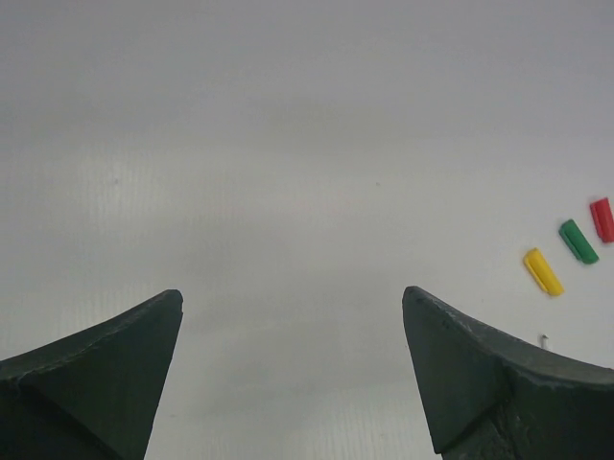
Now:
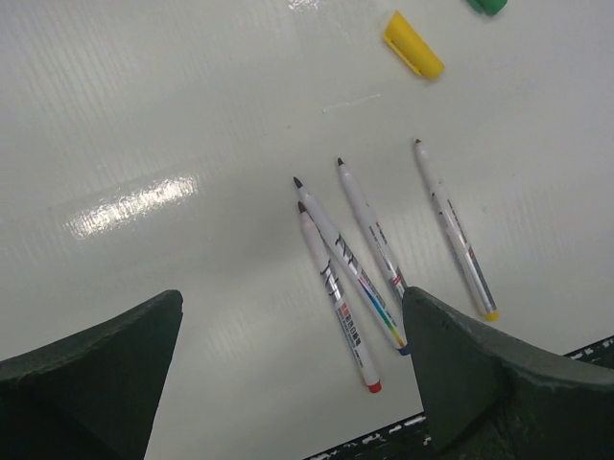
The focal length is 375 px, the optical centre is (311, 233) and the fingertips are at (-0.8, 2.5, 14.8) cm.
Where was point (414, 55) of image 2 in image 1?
[545, 278]
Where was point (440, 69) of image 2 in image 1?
[561, 291]
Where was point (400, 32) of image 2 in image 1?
[538, 261]
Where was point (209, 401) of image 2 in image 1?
out of view
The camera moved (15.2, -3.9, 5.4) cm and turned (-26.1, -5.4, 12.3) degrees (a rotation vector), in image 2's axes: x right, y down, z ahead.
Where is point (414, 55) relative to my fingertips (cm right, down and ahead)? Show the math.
Same point in image 1: (545, 278)
Lens distortion: small
With the camera's turn undone = (545, 278) rotated by (26.1, 5.4, -12.3) degrees = (606, 34)
Parallax in x = 606 - 414 = 192 px
Pixels from centre = 606 - 311 = 295 px
Depth = (focal length × move right - pixels from centre × move ahead) / parallax = (375 × 15.2 - 295 × 5.4) / 192 = (5700 - 1593) / 192 = 4107 / 192 = 21.4 cm
Right of the camera = (x - centre x) × depth / focal length = (414 - 311) × 21.4 / 375 = 5.9 cm
Down from the camera = (y - centre y) × depth / focal length = (55 - 233) × 21.4 / 375 = -10.2 cm
From the fingertips = (right, down, depth) - fingertips = (5.9, -10.2, 21.4) - (-0.8, 2.5, 14.8) = (6.7, -12.7, 6.6) cm
Would closing now pinch that exact spot? no
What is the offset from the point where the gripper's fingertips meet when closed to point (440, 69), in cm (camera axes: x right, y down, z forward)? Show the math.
Same point in image 1: (561, 291)
Lens distortion: small
With the camera's turn undone = (561, 291) rotated by (26.1, 5.4, -12.3) degrees = (625, 46)
Parallax in x = 625 - 440 = 185 px
Pixels from centre = 625 - 311 = 314 px
Depth = (focal length × move right - pixels from centre × move ahead) / parallax = (375 × 15.2 - 314 × 5.4) / 185 = (5700 - 1695.6) / 185 = 4004.4 / 185 = 21.6 cm
Right of the camera ≈ 7.5 cm
Down from the camera ≈ -9.6 cm
From the fingertips = (right, down, depth) - fingertips = (7.5, -9.6, 21.6) - (-0.8, 2.5, 14.8) = (8.3, -12.1, 6.8) cm
Would closing now pinch that exact spot? no
